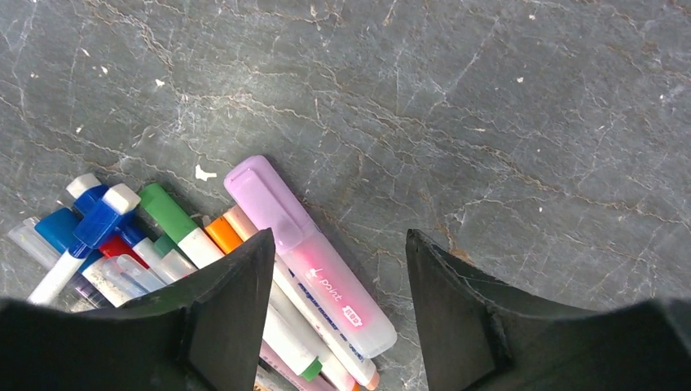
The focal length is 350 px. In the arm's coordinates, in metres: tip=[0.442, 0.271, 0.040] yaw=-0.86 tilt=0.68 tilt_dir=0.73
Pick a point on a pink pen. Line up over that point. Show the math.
Pink pen: at (255, 186)
Going straight down, the gripper lands at: (341, 218)
Error right in the image ≈ -0.038 m
Error up in the image ≈ 0.018 m
Image right, in the arm's axes = (cos(yaw), sin(yaw)) = (cos(-0.86), sin(-0.86)) = (0.652, -0.758)
Image up, in the arm's axes = (-sin(yaw), cos(yaw)) = (0.758, 0.652)
Move = error right × image right + error up × image up = -0.038 × (0.652, -0.758) + 0.018 × (0.758, 0.652) = (-0.011, 0.041) m
Goal = tip + move = (0.442, 0.271) + (-0.011, 0.041) = (0.431, 0.312) m
Distance to move = √((-0.011)² + 0.041²) = 0.042 m
Lined up before the move (within 0.02 m)? 0.042 ≥ 0.02, so no
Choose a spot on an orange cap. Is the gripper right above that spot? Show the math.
Orange cap: at (219, 230)
Going straight down, the gripper lands at: (341, 218)
Error right in the image ≈ -0.059 m
Error up in the image ≈ -0.004 m
Image right, in the arm's axes = (cos(yaw), sin(yaw)) = (cos(-0.86), sin(-0.86)) = (0.652, -0.758)
Image up, in the arm's axes = (-sin(yaw), cos(yaw)) = (0.758, 0.652)
Move = error right × image right + error up × image up = -0.059 × (0.652, -0.758) + (-0.004) × (0.758, 0.652) = (-0.042, 0.042) m
Goal = tip + move = (0.442, 0.271) + (-0.042, 0.042) = (0.400, 0.313) m
Distance to move = √((-0.042)² + 0.042²) = 0.059 m
Lined up (within 0.02 m)? 0.059 ≥ 0.02, so no
